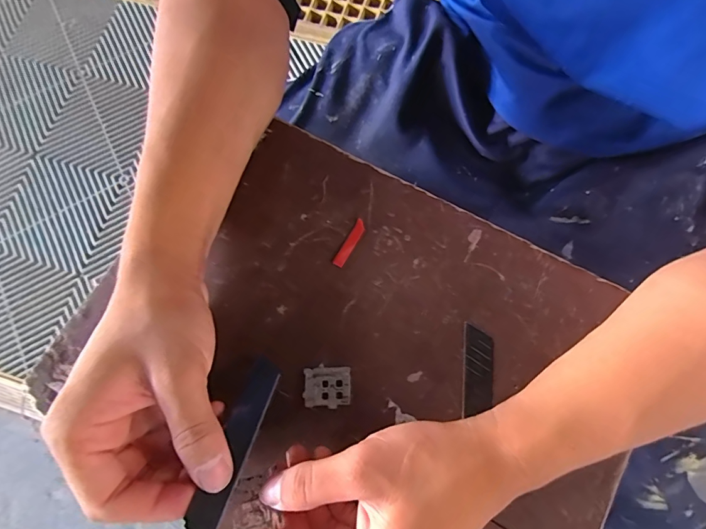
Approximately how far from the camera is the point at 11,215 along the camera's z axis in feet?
2.815

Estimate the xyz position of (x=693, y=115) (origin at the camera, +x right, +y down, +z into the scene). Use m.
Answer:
(0.233, -0.102, 0.250)

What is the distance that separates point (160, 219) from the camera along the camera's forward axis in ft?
0.787

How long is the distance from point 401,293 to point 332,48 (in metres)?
0.320

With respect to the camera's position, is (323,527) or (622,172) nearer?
(323,527)

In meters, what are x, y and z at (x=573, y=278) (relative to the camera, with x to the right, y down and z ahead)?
(0.151, 0.010, 0.258)

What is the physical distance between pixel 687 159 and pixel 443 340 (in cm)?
31.1

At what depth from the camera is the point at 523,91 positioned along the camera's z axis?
0.363m

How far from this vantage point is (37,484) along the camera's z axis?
0.757m

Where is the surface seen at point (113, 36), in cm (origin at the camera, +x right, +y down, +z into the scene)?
(-51.1, -49.5, 93.4)

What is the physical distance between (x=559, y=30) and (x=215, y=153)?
0.826 feet

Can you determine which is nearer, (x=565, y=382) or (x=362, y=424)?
(x=565, y=382)

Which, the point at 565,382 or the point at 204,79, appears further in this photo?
the point at 204,79

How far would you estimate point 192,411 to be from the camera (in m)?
0.204

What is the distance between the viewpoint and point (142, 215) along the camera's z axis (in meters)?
0.239

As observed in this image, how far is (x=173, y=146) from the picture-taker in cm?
25.6

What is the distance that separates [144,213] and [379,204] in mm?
146

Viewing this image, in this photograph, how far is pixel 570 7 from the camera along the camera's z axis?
254mm

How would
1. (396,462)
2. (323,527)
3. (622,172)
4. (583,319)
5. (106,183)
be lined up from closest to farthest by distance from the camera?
1. (396,462)
2. (323,527)
3. (583,319)
4. (622,172)
5. (106,183)

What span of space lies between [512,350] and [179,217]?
8.66 inches

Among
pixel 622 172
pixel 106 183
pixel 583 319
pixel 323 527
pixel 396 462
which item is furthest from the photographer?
pixel 106 183

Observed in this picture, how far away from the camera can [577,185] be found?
1.286 ft

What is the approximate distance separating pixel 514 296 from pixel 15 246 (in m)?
0.948
